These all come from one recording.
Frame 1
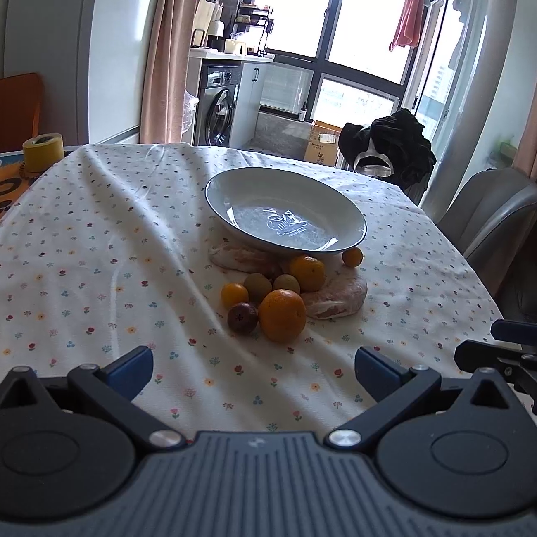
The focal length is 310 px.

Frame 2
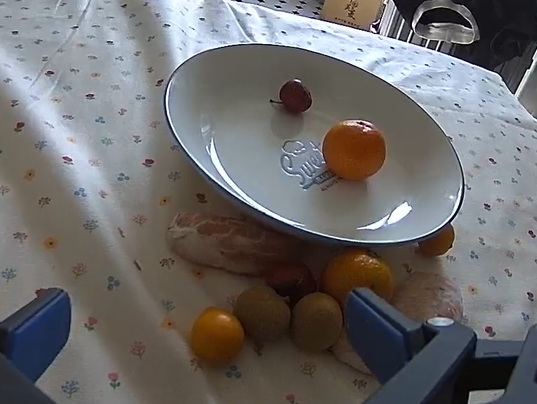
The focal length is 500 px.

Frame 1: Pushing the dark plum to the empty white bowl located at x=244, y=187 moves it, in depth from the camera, farther
